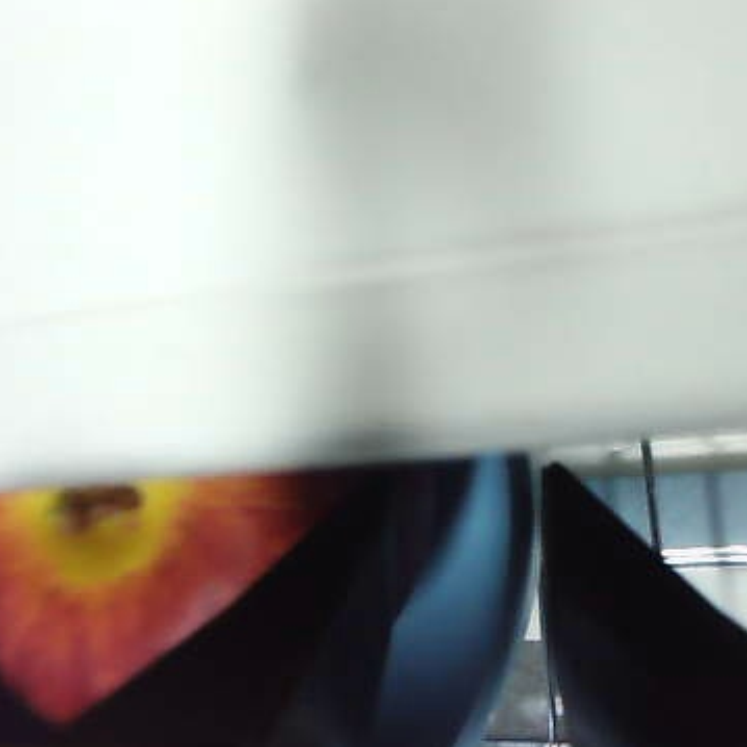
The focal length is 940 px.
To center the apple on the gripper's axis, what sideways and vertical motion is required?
Left: 0.053 m, down: 0.013 m
